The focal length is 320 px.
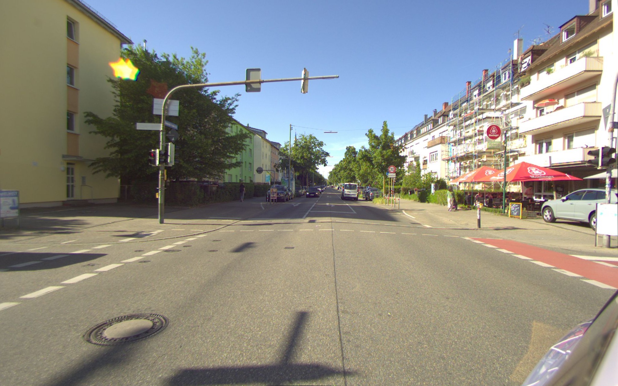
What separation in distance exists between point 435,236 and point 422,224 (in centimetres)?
431

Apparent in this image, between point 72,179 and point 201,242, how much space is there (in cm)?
1666

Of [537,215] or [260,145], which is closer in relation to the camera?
[537,215]

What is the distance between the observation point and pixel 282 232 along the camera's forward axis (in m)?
10.3

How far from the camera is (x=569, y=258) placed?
23.6ft

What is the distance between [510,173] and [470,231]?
33.0ft

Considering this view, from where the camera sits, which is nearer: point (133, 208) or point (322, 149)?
point (133, 208)

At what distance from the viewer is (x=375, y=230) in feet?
35.8

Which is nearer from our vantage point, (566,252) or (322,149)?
(566,252)

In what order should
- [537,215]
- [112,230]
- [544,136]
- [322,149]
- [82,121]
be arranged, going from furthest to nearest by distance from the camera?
[322,149]
[544,136]
[82,121]
[537,215]
[112,230]

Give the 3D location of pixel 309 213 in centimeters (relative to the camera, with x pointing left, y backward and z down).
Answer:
(-23, -1731, 127)

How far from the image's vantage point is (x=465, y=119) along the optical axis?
3519cm

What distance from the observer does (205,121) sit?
22.3m

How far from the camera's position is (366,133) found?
32.3m

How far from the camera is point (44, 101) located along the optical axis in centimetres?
1781

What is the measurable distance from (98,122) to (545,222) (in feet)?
79.5

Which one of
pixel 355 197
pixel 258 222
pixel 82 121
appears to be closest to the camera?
pixel 258 222

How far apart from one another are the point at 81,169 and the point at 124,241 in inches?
588

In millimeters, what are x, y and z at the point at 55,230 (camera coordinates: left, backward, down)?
(8318, -10657, 1331)

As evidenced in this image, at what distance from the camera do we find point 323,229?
10769 millimetres

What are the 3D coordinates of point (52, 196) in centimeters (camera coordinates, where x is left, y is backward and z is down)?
(1450, -1839, 40)

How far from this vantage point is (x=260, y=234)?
390 inches

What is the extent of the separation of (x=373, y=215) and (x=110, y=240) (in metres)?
12.5
